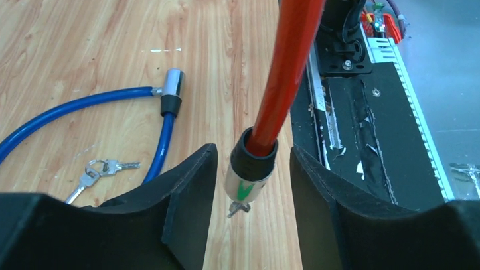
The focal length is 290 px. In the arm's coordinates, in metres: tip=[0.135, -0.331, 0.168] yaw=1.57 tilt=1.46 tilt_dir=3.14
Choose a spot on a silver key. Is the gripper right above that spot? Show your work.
Silver key: pixel (113, 166)
Spot straight below the gripper: (254, 222)
Error right in the image ≈ -0.152 m
Error up in the image ≈ 0.053 m
Image right, in the arm's axes = (cos(yaw), sin(yaw)) = (cos(1.57), sin(1.57)) = (0.001, 1.000)
Image up, in the arm's axes = (-sin(yaw), cos(yaw)) = (-1.000, 0.001)
Move = error right × image right + error up × image up = -0.152 × (0.001, 1.000) + 0.053 × (-1.000, 0.001) = (-0.053, -0.152) m
New position = tip + move = (0.135, -0.331) + (-0.053, -0.152) = (0.082, -0.483) m
Length of the move = √((-0.053)² + (-0.152)²) = 0.161 m
Lined up (within 0.02 m)? 0.161 ≥ 0.02, so no
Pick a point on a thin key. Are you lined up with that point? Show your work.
Thin key: pixel (89, 177)
Spot straight below the gripper: (254, 222)
Error right in the image ≈ -0.173 m
Error up in the image ≈ 0.041 m
Image right, in the arm's axes = (cos(yaw), sin(yaw)) = (cos(1.57), sin(1.57)) = (0.001, 1.000)
Image up, in the arm's axes = (-sin(yaw), cos(yaw)) = (-1.000, 0.001)
Move = error right × image right + error up × image up = -0.173 × (0.001, 1.000) + 0.041 × (-1.000, 0.001) = (-0.041, -0.173) m
New position = tip + move = (0.135, -0.331) + (-0.041, -0.173) = (0.094, -0.504) m
Length of the move = √((-0.041)² + (-0.173)²) = 0.178 m
Lined up (within 0.02 m)? 0.178 ≥ 0.02, so no
